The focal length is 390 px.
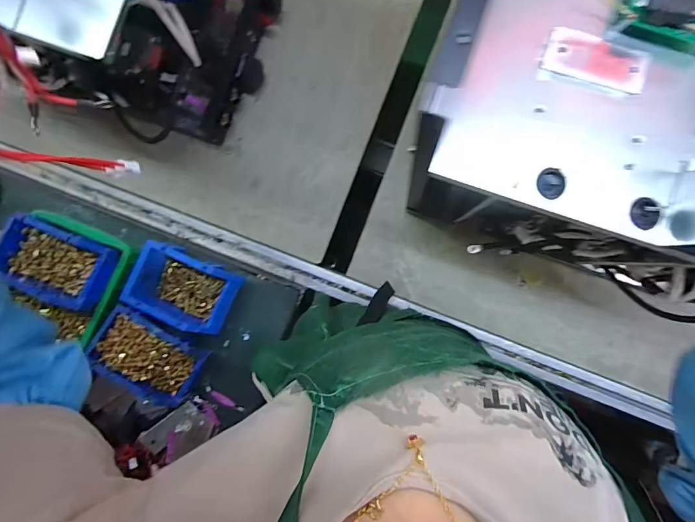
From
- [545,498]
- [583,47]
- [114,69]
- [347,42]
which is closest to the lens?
[545,498]

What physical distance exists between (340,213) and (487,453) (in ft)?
1.76

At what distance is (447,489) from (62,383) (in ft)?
0.81

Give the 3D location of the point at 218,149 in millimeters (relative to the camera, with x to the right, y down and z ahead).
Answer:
(-237, -207, 737)

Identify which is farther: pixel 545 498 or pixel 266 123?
pixel 266 123

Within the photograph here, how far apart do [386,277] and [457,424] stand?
460 mm

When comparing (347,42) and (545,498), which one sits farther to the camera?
(347,42)

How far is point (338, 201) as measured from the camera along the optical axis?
0.71 metres

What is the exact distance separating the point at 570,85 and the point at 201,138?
0.61 m

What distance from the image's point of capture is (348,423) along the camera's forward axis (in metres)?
0.24

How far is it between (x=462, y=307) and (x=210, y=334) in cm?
42.6

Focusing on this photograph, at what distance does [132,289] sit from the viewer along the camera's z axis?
65.4 cm

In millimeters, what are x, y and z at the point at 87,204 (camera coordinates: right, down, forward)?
(-488, -108, 775)

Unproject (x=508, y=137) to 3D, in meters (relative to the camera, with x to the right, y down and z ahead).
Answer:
(0.157, -0.120, 0.366)

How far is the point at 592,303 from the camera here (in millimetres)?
660

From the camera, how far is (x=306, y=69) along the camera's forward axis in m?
0.70

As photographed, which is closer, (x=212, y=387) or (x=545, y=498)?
(x=545, y=498)

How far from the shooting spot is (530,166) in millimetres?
358

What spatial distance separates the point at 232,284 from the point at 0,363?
1.413 ft

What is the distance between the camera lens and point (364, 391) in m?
0.25

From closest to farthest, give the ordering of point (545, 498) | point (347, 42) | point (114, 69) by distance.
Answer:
point (545, 498) < point (114, 69) < point (347, 42)

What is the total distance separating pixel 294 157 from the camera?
28.34 inches

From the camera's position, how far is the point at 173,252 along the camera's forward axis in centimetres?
67.1
